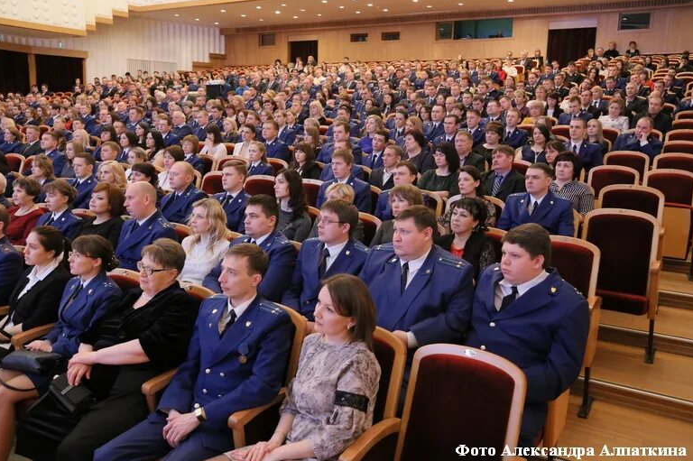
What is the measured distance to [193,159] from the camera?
5887mm

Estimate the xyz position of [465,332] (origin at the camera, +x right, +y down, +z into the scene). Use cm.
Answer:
(46, 40, 228)

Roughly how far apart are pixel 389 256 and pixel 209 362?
862mm

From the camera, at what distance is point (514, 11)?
16424mm

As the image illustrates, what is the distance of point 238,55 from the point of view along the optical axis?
72.5 ft

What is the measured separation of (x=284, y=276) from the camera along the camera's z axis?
296 centimetres

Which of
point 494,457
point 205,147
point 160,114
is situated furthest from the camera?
point 160,114

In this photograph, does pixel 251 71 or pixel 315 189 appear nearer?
pixel 315 189

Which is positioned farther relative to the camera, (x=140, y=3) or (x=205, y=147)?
(x=140, y=3)

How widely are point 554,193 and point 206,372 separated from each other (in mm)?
2798

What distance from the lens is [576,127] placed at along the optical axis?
5.18m

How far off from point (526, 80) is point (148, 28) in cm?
1411

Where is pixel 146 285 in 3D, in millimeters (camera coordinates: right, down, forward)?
(-807, 222, 2362)

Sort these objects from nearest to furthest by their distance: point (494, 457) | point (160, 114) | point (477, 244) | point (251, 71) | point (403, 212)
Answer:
point (494, 457)
point (403, 212)
point (477, 244)
point (160, 114)
point (251, 71)

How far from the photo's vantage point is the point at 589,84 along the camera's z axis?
811 cm

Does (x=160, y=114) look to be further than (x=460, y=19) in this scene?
No

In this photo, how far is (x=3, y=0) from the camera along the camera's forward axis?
42.9 ft

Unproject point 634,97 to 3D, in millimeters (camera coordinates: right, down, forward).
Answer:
(3767, -1733, 7693)

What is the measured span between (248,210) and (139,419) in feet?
3.92

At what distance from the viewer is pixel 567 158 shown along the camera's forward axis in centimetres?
402

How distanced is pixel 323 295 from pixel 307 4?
51.5 feet

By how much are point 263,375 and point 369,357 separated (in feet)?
1.40

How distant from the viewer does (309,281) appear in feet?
9.27
